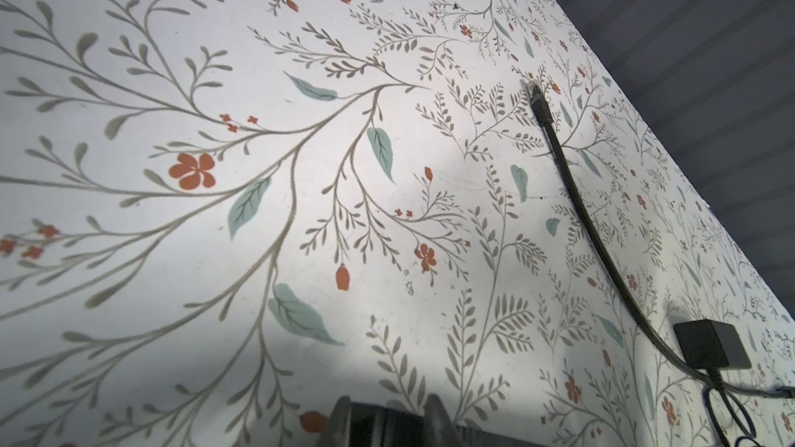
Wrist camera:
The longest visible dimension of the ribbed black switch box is 4.9 centimetres.
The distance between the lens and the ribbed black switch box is 24.7 centimetres.
